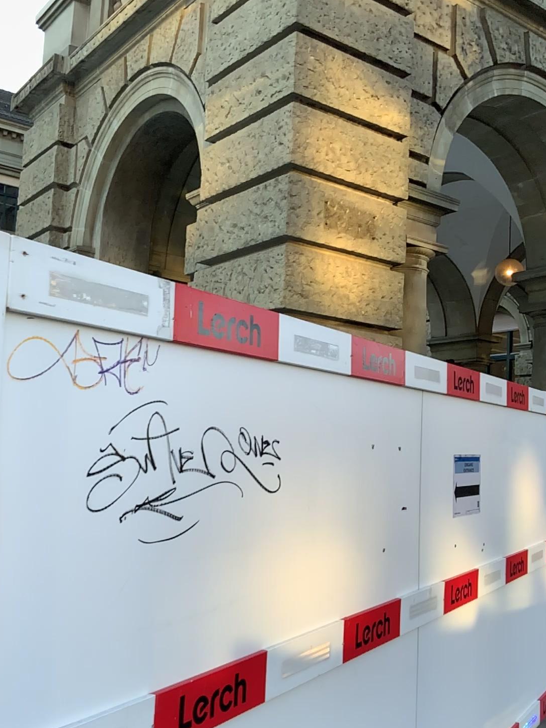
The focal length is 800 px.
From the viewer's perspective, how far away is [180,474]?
2.06m

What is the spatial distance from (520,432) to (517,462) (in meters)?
0.18

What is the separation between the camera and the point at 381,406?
3096 millimetres

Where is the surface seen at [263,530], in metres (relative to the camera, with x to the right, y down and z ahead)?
(-0.03, 0.50, 2.41)

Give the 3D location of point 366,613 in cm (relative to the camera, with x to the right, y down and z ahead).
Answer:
(34, 92, 296)

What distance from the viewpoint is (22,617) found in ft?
5.32

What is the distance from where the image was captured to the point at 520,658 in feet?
15.6

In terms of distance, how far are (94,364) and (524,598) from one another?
3789 millimetres

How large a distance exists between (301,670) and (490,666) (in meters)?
2.14

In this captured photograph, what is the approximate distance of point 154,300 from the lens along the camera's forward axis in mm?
1937

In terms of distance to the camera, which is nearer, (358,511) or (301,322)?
(301,322)

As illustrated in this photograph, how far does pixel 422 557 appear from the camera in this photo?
136 inches

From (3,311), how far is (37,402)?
0.20 meters

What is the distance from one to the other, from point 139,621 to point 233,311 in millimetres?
867

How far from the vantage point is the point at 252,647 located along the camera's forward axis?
234cm

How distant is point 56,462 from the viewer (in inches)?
67.4

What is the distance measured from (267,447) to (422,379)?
46.7 inches

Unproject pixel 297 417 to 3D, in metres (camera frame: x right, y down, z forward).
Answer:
(0.08, 0.17, 2.59)

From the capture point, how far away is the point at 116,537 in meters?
1.86
